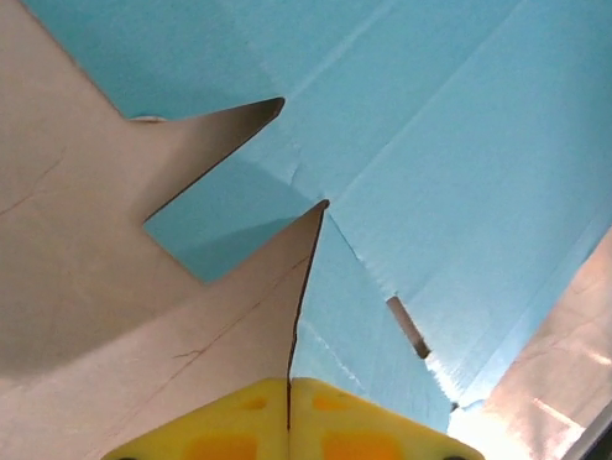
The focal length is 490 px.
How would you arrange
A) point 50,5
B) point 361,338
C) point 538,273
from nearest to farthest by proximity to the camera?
point 50,5, point 361,338, point 538,273

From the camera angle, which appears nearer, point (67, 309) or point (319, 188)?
point (67, 309)

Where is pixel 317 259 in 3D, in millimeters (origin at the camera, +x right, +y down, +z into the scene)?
(3, 7, 121)

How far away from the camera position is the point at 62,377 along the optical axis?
0.308 feet

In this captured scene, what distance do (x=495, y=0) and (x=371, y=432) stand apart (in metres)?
0.121

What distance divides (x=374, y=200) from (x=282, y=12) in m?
0.055

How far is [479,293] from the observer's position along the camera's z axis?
183mm

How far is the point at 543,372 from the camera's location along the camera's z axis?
25.7 cm

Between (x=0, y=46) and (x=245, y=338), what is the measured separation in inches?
3.16

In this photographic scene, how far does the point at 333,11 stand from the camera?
104 millimetres

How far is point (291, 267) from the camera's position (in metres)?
0.122

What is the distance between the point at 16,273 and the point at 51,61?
0.037 meters

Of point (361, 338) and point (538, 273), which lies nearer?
point (361, 338)

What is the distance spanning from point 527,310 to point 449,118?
0.378 ft

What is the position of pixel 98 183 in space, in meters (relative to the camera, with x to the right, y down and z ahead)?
(-0.038, -0.008, 0.086)

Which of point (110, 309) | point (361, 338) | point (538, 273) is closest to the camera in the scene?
point (110, 309)

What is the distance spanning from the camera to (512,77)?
0.151m

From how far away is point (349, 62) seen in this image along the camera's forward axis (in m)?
0.111

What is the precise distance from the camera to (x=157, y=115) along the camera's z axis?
3.47 inches

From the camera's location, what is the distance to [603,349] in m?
0.310

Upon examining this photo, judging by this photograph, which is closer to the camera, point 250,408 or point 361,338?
point 250,408

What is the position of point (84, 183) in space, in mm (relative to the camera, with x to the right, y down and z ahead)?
(-39, -8, 84)
